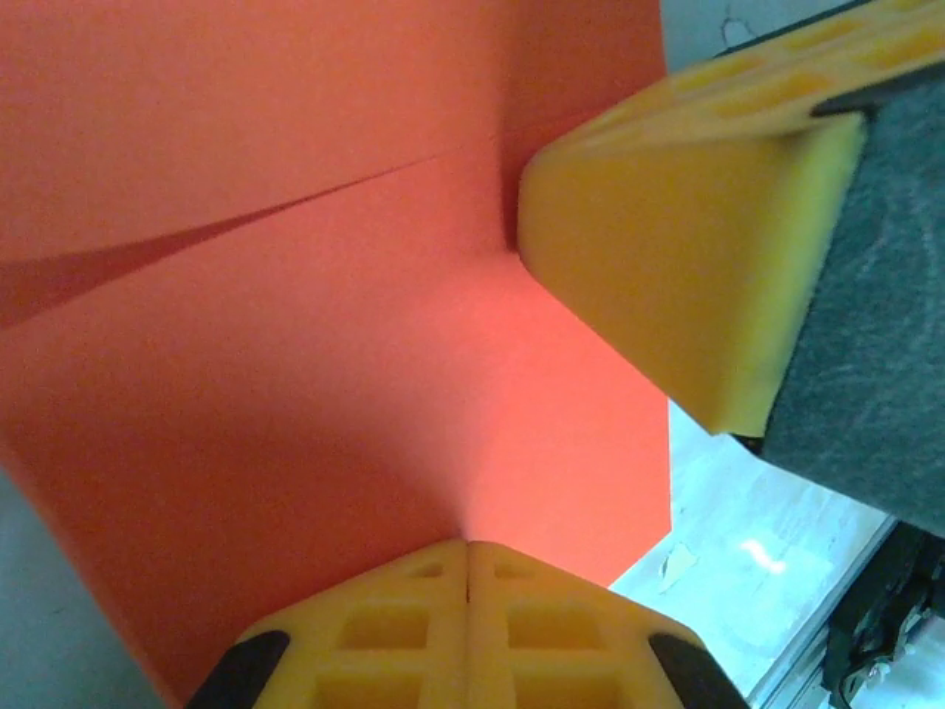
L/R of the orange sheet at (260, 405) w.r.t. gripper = left
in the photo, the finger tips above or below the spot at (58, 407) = below
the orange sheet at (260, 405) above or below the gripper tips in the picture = above
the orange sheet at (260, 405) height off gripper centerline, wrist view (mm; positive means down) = -39
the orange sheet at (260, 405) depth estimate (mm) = 64
